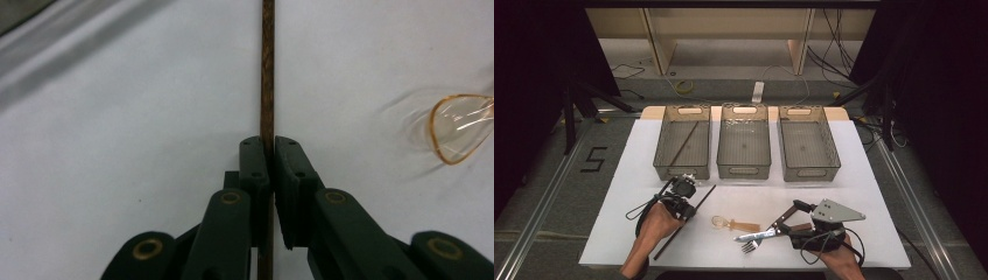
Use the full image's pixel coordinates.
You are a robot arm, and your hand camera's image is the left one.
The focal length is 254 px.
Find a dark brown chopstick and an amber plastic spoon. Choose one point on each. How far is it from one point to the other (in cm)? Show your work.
Dark brown chopstick: pixel (267, 70), depth ≈ 11.3 cm
Amber plastic spoon: pixel (460, 125), depth ≈ 11.5 cm
Difference across the image ≈ 9.2 cm
Depth difference = 11.5 − 11.3 = 0.2 cm
Distance = √(difference across the image² + depth difference²) = √(9.2² + 0.2²) = 9.2 cm
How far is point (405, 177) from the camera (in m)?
0.115
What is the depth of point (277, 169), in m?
0.089
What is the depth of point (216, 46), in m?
0.112
